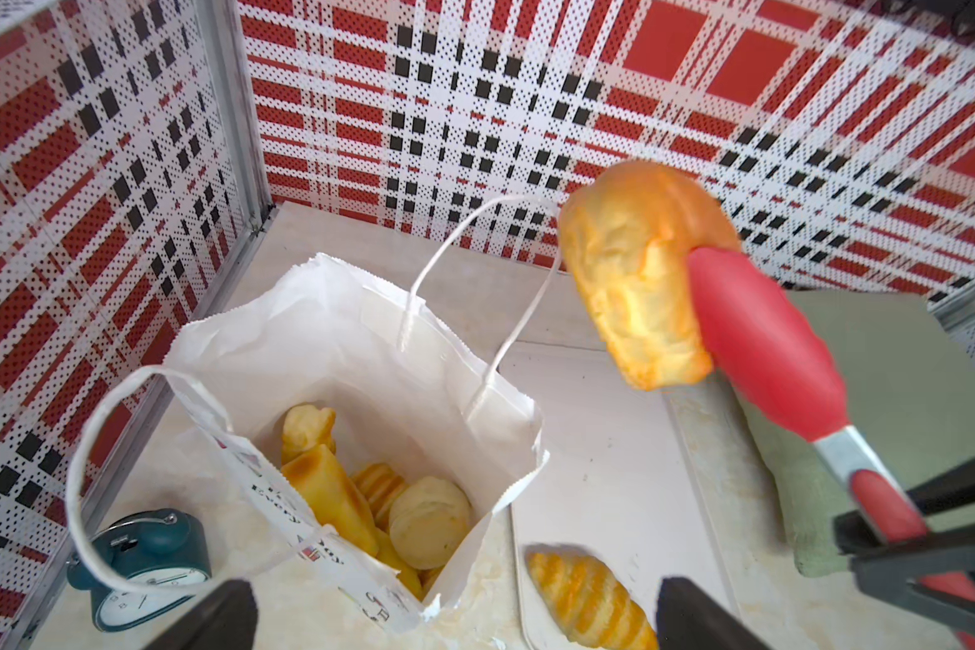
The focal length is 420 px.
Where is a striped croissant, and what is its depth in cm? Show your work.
Position in the image: (598, 618)
Edge pixels: (562, 631), (620, 584)
Size in the image = sqrt((620 - 562)^2 + (631 - 584)^2) = 75 px
Actual size ≈ 7.6 cm
Distance = focal length * actual size / size in the image = 420 * 7.6 / 75 = 42.6 cm
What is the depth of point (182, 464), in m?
0.463
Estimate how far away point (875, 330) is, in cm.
60.8
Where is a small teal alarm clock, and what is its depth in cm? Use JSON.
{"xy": [152, 545], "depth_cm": 34.0}
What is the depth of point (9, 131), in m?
0.311
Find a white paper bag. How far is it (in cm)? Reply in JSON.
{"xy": [340, 342], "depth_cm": 36.1}
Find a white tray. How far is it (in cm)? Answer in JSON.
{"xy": [610, 500], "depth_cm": 53.9}
